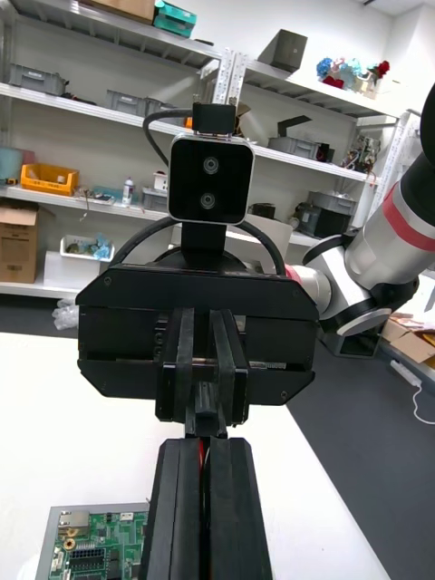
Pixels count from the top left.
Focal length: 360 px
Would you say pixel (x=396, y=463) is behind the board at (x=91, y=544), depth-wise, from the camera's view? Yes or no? yes
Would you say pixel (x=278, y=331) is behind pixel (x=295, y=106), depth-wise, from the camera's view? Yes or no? no
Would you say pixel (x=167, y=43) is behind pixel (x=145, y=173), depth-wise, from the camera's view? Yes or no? no
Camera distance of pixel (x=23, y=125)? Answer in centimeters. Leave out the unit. 250
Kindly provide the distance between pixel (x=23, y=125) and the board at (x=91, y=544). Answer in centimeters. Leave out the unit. 288
